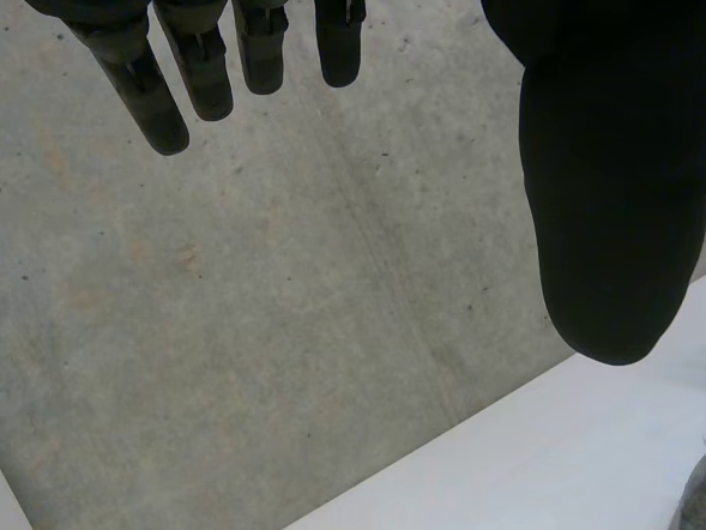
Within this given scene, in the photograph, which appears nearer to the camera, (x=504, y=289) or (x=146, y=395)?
(x=146, y=395)

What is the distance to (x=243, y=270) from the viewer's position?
668 mm

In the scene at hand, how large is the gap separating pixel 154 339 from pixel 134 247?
0.128 meters

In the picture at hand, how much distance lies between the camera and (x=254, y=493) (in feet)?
2.179

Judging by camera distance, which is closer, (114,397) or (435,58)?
(114,397)

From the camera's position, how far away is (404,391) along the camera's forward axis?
0.714 meters

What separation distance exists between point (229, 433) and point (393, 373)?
0.824 feet

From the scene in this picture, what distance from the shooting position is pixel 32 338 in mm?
610

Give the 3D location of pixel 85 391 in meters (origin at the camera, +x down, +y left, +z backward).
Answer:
(0.168, 0.354, -0.622)

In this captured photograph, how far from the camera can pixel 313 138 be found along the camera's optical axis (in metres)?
0.693

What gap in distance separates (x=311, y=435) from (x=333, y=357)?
0.383 ft

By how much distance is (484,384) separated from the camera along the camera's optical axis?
29.21 inches

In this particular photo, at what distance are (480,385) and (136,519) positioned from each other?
0.528m

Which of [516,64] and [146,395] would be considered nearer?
[146,395]

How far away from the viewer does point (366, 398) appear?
701 millimetres

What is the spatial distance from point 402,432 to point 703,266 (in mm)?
622

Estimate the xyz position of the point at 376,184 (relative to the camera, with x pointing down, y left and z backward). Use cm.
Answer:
(-12.2, -3.6, -71.2)

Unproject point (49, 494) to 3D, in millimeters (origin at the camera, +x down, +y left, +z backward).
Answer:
(299, 395, -611)

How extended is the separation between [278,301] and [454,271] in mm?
276

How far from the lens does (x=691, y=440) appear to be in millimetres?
464

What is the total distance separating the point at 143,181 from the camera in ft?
2.105
